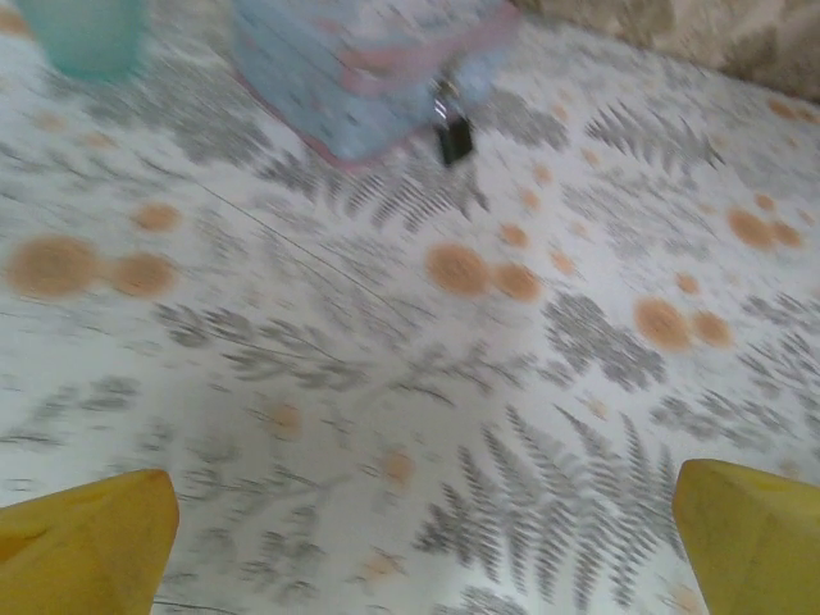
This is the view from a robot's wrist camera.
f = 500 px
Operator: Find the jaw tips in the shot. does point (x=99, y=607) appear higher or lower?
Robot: Lower.
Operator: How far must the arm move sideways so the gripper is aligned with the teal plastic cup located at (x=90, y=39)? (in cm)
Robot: Left by 19.3 cm.
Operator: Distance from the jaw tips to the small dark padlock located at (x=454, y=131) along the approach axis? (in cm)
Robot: 30.1 cm.
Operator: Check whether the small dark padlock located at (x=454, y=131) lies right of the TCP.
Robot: Yes.
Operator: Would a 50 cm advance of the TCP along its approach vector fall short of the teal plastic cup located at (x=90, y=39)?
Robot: No.
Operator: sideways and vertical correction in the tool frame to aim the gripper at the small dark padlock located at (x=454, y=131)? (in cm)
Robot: Right by 2.5 cm, then up by 3.1 cm.
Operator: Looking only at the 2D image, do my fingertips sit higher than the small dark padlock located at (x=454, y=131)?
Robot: No.
